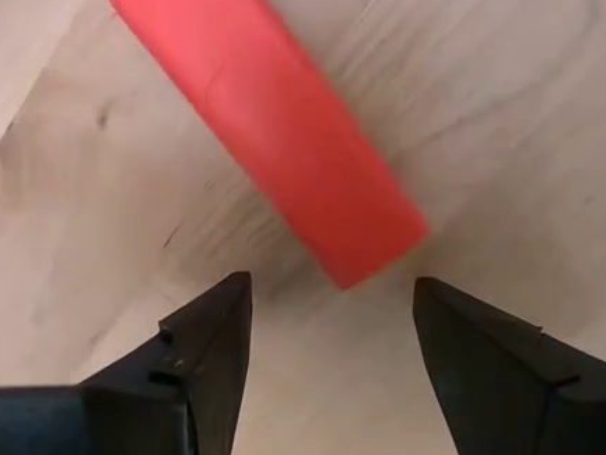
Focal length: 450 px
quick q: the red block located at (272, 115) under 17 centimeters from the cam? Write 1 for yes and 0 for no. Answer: 1
